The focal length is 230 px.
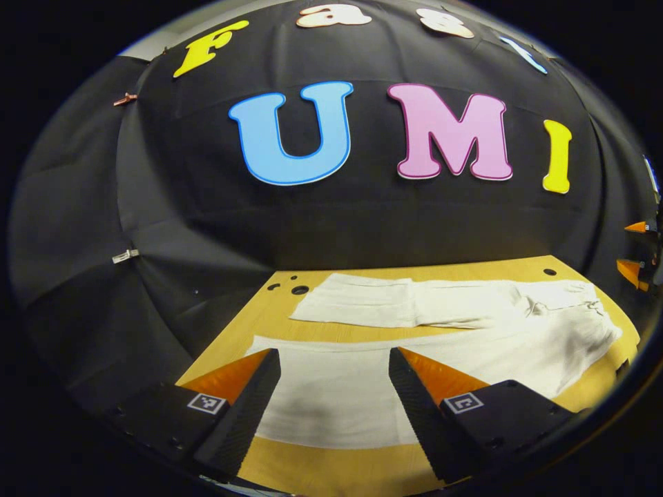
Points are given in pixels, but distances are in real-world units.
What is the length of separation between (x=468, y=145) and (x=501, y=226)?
1.038 feet

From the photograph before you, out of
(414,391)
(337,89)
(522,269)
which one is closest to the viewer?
(414,391)

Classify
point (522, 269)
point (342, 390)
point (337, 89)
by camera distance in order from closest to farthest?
point (342, 390) < point (337, 89) < point (522, 269)

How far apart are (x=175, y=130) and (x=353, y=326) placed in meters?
0.888

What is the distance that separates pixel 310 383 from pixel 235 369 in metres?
0.262

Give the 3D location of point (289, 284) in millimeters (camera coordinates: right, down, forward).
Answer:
(-143, 135, 722)

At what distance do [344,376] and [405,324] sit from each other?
197 millimetres

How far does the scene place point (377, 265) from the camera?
0.718 metres

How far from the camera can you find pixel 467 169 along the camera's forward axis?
1.581 ft

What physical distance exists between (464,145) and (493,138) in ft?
0.353

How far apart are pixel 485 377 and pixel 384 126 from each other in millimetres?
646

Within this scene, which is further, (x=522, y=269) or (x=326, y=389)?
(x=522, y=269)

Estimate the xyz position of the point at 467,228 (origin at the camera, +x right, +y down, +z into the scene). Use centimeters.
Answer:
(41.6, -7.1, 58.2)

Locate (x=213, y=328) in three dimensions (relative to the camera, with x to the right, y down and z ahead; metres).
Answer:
(-0.473, 0.356, 0.736)

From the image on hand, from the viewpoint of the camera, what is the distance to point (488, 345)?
301 millimetres

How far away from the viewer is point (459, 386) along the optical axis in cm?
8.5

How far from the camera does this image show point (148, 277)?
60.0 cm

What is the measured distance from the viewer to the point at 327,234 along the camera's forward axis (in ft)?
2.171

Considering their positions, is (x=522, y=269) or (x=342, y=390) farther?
(x=522, y=269)

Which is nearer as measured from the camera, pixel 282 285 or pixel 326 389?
pixel 326 389

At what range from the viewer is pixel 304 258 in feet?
2.409

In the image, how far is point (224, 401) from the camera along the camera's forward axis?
0.249 feet

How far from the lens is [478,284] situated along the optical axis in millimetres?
535
